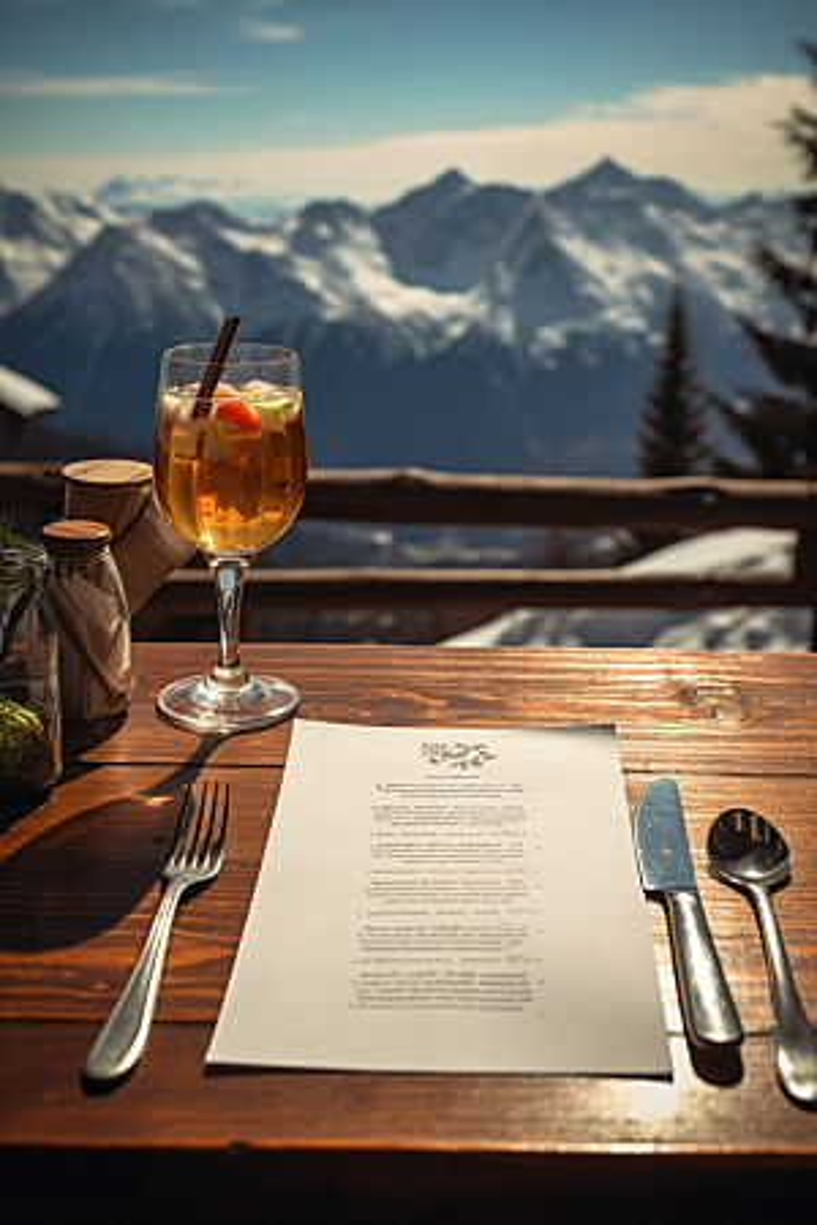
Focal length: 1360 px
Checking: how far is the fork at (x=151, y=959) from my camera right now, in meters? 0.640
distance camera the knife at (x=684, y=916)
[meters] 0.677
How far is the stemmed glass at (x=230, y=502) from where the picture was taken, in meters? 0.871
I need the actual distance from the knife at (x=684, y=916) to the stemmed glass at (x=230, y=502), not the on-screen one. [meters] 0.387
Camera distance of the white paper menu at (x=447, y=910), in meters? 0.681
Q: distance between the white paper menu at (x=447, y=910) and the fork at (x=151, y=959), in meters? 0.147
